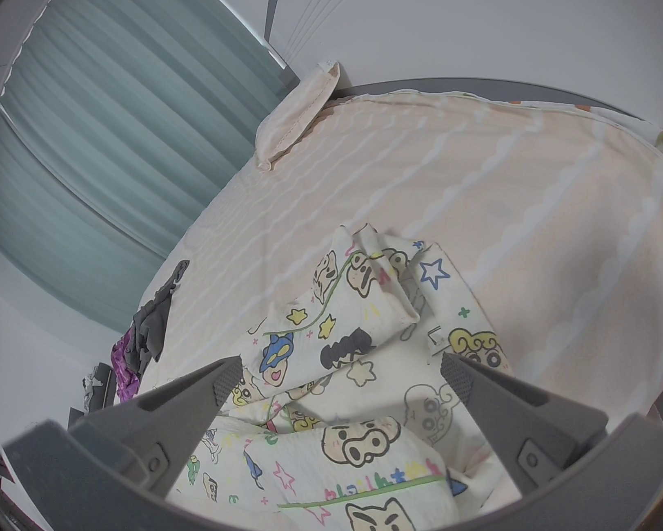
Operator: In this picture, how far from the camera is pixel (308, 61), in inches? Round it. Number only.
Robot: 24
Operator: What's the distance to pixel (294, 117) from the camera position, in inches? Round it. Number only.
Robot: 23
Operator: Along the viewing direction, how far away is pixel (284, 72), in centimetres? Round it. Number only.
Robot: 102
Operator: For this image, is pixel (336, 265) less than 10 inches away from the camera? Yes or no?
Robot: Yes
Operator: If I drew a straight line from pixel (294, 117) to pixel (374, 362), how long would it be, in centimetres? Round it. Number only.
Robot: 70
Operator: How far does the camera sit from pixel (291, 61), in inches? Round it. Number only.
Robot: 29
